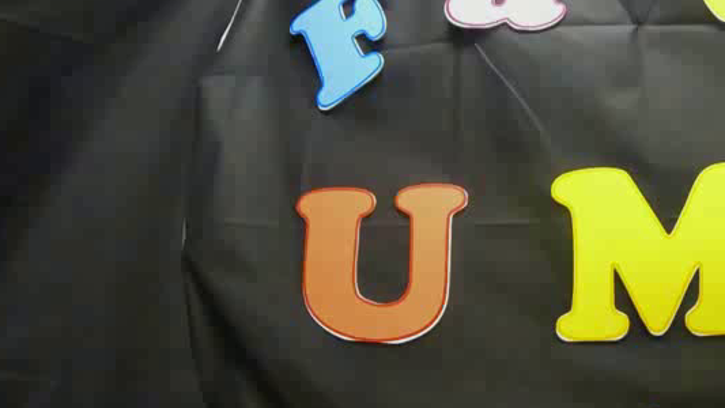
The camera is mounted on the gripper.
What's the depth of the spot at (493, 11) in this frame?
24.0 inches

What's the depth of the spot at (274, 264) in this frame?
27.3 inches

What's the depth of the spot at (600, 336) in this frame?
19.2 inches

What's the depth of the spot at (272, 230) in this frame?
27.6 inches

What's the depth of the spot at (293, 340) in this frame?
26.1 inches

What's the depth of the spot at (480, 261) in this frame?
22.3 inches

